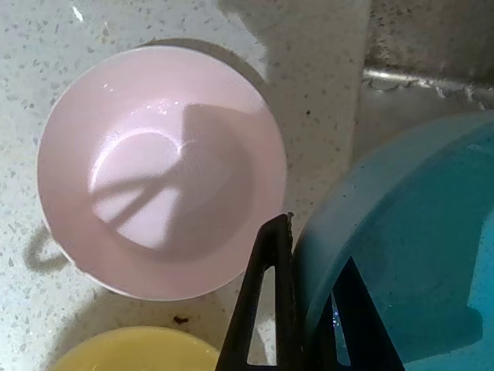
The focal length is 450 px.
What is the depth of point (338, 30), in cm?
25.5
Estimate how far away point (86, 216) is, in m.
0.226
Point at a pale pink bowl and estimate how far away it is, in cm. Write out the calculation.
Position in the image: (163, 156)
Endpoints: (93, 277), (225, 65)
Apparent size = sqrt((225 - 93)^2 + (277 - 65)^2) = 250 px
Physical size: about 12.1 cm
Depth = focal length * physical size / apparent size = 450 * 12.1 / 250 = 21.8 cm
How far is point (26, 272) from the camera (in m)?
0.239
